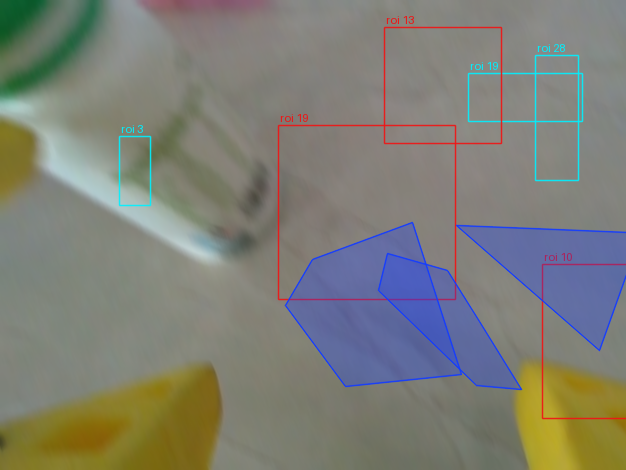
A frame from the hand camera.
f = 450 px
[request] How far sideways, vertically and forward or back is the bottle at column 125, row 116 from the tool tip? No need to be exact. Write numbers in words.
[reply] left six centimetres / up five centimetres / forward four centimetres
